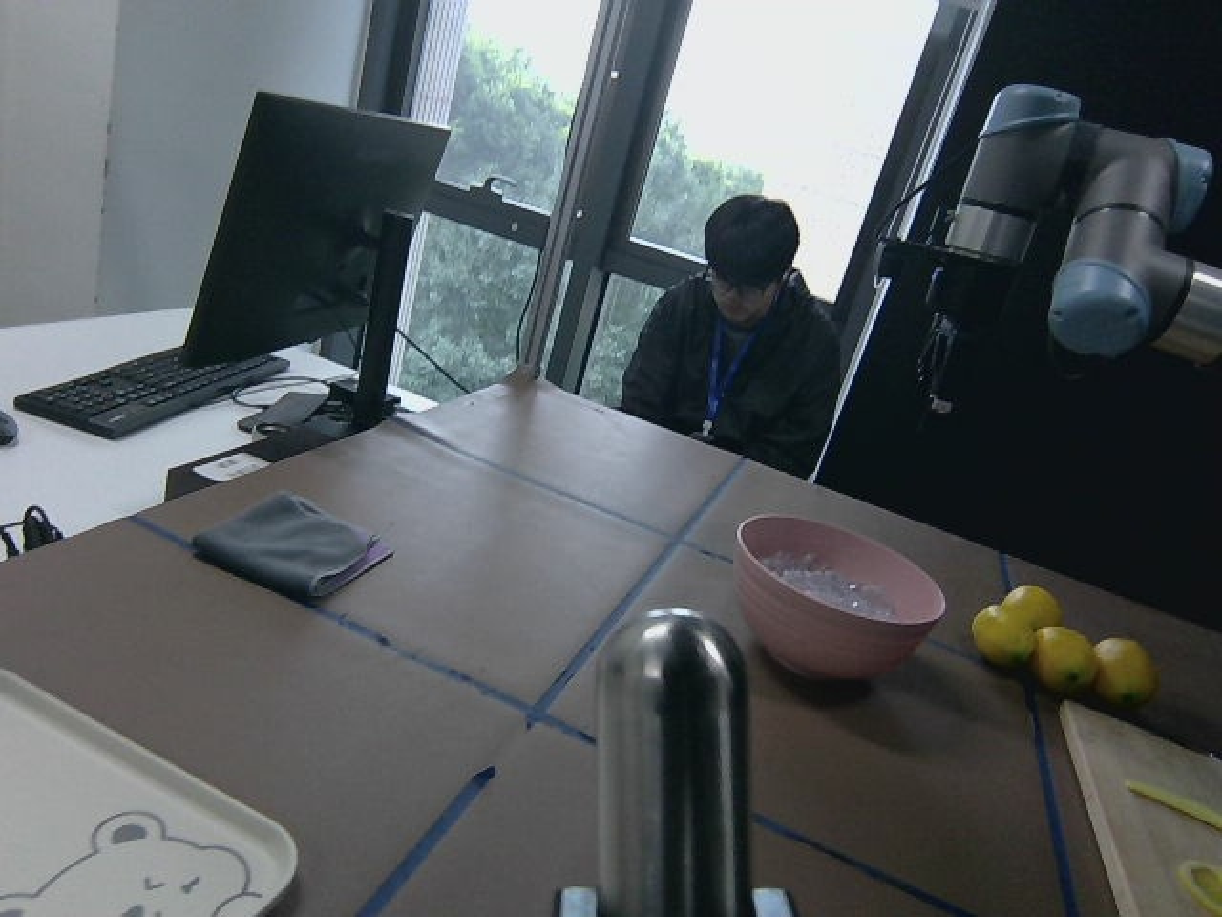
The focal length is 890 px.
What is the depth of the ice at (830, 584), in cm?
85.7
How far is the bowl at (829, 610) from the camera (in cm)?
77.1
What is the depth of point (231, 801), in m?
0.500
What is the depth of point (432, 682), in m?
0.687
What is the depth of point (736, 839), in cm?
11.4
